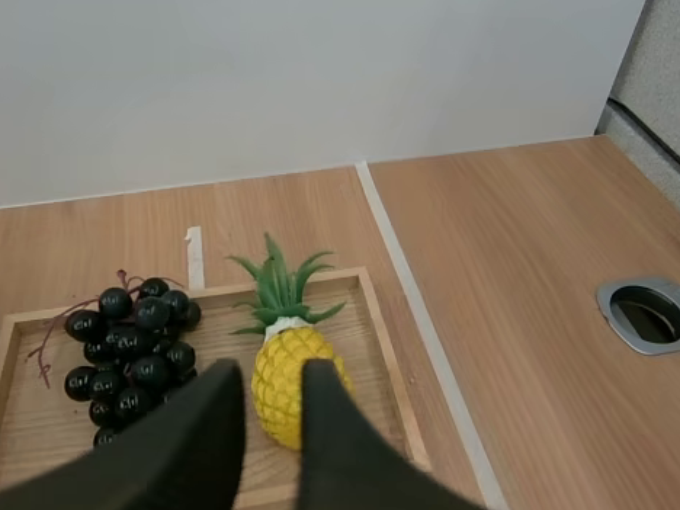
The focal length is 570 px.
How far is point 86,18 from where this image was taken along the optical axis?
39.9cm

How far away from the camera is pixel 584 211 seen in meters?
0.509

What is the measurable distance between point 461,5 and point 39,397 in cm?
42.8

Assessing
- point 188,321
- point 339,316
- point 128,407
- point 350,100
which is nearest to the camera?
point 128,407

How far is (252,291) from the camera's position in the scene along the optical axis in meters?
0.413

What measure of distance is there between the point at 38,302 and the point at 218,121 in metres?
0.206

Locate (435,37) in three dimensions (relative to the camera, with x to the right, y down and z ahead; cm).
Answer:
(8.1, -18.5, 47.0)

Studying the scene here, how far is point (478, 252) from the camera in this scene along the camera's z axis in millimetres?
473

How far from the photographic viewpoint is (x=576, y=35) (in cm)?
49.8

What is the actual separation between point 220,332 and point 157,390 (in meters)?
0.083

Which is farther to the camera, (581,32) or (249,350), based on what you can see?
(581,32)

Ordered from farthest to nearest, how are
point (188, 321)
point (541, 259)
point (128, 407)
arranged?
point (541, 259), point (188, 321), point (128, 407)

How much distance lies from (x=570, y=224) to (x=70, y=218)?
17.43 inches

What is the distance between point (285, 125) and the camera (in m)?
0.504

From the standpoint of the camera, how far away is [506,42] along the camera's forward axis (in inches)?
19.24

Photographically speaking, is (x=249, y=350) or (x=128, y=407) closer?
(x=128, y=407)

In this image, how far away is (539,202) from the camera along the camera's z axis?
1.694ft

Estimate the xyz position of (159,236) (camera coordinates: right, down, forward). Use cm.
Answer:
(-15.5, -1.6, 48.2)

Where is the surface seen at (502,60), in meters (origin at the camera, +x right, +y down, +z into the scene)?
(0.146, -0.176, 0.500)

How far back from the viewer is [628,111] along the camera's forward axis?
1.865 ft

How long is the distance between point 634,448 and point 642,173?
0.977 ft

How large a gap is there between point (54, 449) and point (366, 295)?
0.728ft
